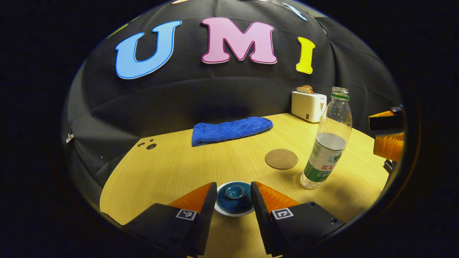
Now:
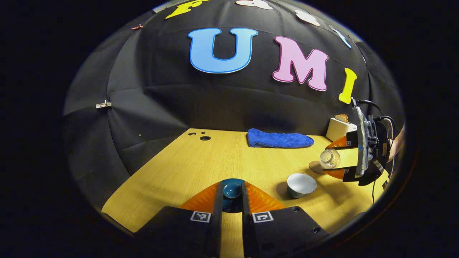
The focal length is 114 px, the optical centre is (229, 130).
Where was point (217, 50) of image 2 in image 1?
[139, 53]
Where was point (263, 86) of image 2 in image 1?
[195, 74]
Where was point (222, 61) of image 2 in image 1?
[144, 62]
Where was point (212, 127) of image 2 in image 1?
[161, 132]
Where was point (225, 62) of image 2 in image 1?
[146, 62]
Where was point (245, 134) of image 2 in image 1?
[192, 131]
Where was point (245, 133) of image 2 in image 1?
[192, 130]
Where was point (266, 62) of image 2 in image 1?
[194, 49]
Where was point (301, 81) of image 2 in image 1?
[240, 58]
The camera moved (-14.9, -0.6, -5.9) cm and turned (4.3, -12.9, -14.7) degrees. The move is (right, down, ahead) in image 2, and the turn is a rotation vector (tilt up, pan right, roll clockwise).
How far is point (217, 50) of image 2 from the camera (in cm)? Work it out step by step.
In image 1: (139, 53)
Lens distortion: too large to triangulate
Estimated depth ≈ 39.1 cm
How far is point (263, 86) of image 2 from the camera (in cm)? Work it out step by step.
In image 1: (195, 74)
Lens distortion: too large to triangulate
Estimated depth ≈ 49.6 cm
